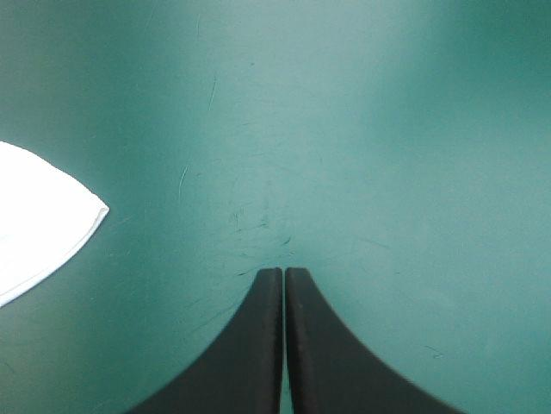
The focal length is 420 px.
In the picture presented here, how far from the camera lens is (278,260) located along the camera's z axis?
0.34 meters

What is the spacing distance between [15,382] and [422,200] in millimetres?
346

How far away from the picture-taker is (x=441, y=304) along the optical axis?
32.6 cm

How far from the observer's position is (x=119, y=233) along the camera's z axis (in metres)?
0.35

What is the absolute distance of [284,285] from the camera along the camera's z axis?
107 mm

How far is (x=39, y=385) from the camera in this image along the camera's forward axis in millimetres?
326

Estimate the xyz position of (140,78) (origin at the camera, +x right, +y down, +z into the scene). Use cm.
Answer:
(-11.6, -9.5, 37.2)

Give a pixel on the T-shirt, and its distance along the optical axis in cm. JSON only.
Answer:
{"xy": [43, 233], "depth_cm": 34.7}

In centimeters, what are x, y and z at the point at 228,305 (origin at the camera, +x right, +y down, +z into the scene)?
(-3.6, 9.3, 33.3)

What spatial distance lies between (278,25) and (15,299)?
12.36 inches

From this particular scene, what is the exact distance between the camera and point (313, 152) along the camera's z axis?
354 millimetres

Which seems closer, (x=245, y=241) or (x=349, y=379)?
(x=349, y=379)

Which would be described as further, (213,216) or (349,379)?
(213,216)

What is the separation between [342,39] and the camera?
0.37 metres

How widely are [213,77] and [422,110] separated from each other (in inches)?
7.09

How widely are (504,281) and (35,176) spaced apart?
383mm

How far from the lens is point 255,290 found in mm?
103
